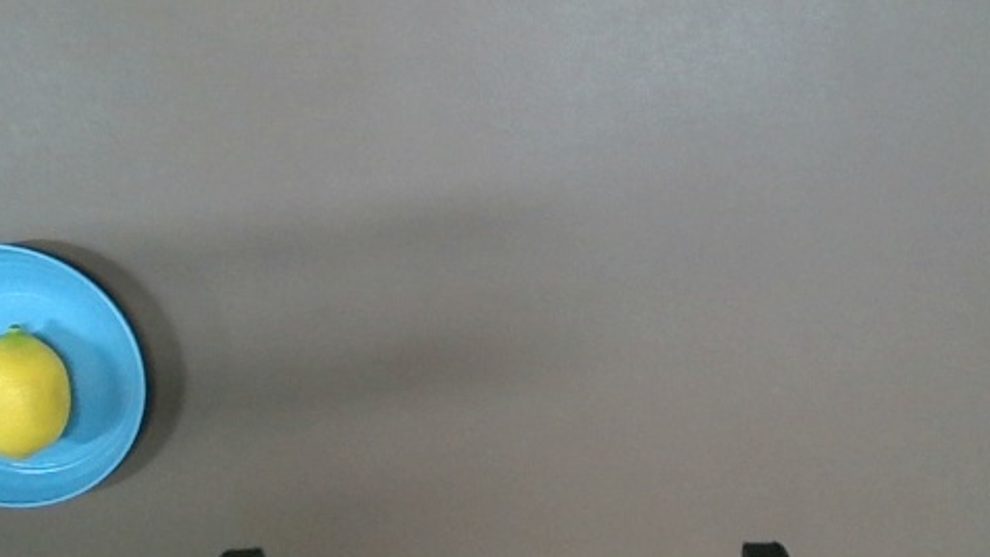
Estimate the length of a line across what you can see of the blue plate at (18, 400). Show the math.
Physical size ≈ 19.4 cm
Endpoints: (18, 248), (18, 506)
Size in pixels = 506 − 248 = 258 px
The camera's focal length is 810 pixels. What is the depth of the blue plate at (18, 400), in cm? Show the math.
Distance = focal length × physical size / size in pixels = 810 × 19.4 / 258 = 60.9 cm
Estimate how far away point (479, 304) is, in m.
0.599
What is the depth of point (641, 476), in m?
0.627
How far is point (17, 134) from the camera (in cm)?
56.7
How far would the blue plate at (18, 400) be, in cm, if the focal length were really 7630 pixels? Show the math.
Distance = focal length × physical size / size in pixels = 7630 × 19.4 / 258 = 573.7 cm
